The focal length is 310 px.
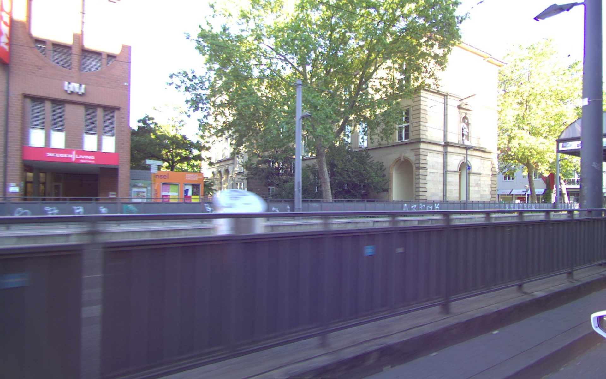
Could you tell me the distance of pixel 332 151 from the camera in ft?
89.5

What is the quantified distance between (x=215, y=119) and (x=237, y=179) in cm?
2278

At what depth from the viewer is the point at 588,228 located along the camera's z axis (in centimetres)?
494

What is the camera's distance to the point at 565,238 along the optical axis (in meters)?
4.48

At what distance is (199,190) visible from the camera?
24287mm

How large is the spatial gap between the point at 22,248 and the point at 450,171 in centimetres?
3056

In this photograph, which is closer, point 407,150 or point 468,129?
point 407,150

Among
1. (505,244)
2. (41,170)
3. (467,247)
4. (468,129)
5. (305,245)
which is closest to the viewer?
(467,247)

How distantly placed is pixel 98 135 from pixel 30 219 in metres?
10.2

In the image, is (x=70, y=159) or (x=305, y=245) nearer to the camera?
(x=305, y=245)

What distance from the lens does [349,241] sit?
947cm

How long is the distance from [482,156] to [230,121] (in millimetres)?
26714

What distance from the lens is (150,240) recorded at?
29.9 feet

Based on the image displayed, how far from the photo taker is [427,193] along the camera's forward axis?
1117 inches

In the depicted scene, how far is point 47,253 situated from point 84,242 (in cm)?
145

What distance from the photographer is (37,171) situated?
22092 mm

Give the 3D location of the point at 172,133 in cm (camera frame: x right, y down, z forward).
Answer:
(-1156, -487, 2704)

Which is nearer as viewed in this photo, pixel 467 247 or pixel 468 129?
pixel 467 247

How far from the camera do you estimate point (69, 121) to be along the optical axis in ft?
57.5

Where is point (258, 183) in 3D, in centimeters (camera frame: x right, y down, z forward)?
(-612, -103, 4016)

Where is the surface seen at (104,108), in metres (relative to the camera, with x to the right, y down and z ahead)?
(-12.24, -4.88, 18.95)

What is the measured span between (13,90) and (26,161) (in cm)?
478

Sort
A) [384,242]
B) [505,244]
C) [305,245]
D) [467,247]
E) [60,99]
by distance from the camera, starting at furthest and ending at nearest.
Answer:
[60,99]
[384,242]
[305,245]
[505,244]
[467,247]
